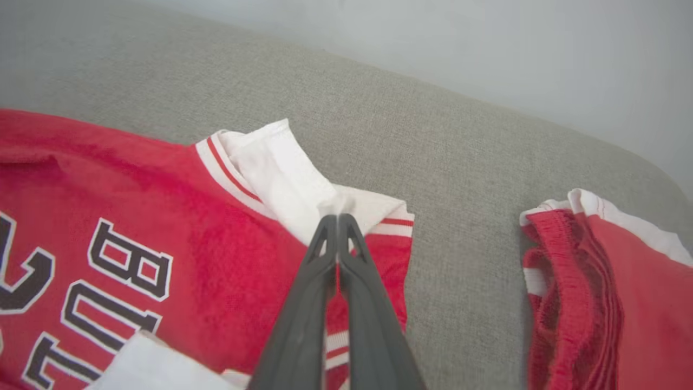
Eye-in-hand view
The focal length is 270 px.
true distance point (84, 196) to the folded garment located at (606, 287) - 32.0 centimeters
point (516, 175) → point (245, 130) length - 23.1 centimeters
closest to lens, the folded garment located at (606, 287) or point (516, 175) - the folded garment located at (606, 287)
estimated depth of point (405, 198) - 20.1 centimeters
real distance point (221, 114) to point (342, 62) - 14.6 centimeters
